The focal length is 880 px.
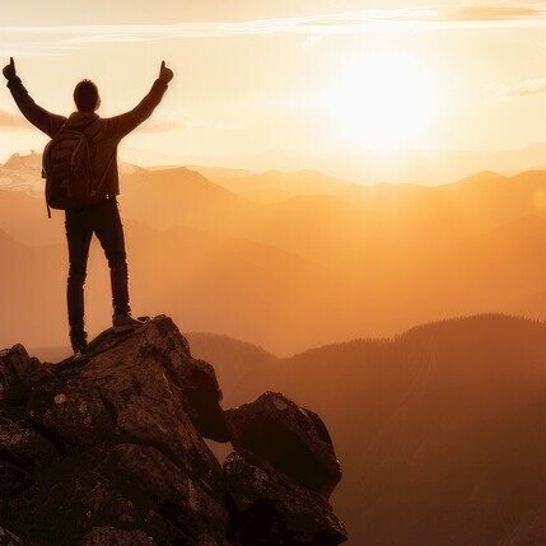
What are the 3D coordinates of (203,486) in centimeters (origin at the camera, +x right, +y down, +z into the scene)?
(-165, 484, 2035)

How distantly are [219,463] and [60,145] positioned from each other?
902 centimetres

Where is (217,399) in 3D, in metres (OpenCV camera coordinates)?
(-1.55, 3.35, 23.72)

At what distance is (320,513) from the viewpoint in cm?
2235

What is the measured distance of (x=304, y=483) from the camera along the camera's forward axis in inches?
980

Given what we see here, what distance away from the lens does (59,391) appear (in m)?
20.2

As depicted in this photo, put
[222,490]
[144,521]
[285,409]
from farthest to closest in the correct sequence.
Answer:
[285,409] > [222,490] > [144,521]

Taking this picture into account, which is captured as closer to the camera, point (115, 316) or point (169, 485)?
point (169, 485)

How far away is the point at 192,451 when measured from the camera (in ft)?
68.0

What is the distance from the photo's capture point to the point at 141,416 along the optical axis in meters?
20.1

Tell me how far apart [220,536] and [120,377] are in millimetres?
4197

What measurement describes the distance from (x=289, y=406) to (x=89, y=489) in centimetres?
890

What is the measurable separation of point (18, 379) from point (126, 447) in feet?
12.0

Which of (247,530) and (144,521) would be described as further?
(247,530)

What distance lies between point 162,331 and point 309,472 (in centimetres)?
605

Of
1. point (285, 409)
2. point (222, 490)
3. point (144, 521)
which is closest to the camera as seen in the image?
point (144, 521)

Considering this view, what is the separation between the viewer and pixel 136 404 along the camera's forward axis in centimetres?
2024

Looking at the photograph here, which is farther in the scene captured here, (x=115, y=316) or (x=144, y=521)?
(x=115, y=316)

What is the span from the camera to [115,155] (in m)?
20.8

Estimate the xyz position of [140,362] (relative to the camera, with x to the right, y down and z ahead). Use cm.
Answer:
(-319, 214, 2097)

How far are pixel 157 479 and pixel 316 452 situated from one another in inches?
291

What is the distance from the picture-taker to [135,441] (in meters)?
19.6

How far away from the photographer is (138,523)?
57.8ft
